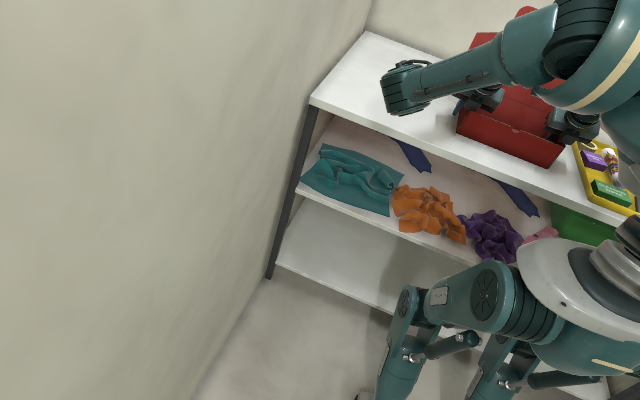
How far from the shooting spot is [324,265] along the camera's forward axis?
1.519m

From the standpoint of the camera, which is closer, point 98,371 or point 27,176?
point 27,176

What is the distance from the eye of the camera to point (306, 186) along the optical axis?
4.137 ft

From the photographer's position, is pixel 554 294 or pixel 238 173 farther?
pixel 238 173

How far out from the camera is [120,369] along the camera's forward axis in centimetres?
59.3

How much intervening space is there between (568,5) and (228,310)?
3.483 feet

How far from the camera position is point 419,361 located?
103.6cm

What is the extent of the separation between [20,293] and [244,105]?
0.404 metres

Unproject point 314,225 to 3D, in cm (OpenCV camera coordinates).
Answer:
(-2.2, 10.4, 165.8)

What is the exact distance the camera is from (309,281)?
5.245 ft

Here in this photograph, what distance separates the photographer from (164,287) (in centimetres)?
62.9

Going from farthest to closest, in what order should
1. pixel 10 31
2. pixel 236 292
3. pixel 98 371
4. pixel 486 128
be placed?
pixel 236 292 → pixel 486 128 → pixel 98 371 → pixel 10 31

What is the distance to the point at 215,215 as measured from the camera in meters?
0.724

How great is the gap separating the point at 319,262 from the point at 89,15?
1.302m

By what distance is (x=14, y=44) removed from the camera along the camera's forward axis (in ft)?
0.787

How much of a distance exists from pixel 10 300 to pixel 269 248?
1.139 meters

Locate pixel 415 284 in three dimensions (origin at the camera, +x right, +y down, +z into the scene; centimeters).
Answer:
(36.6, 32.4, 156.1)

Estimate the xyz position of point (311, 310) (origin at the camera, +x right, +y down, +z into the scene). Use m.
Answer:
(-0.031, 0.409, 1.506)

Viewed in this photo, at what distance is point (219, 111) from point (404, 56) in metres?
0.988

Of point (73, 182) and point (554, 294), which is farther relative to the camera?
point (554, 294)

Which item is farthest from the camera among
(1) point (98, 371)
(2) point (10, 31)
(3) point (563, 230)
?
(3) point (563, 230)

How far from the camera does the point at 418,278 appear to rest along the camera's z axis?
1.587m

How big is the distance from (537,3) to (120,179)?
1.365 m
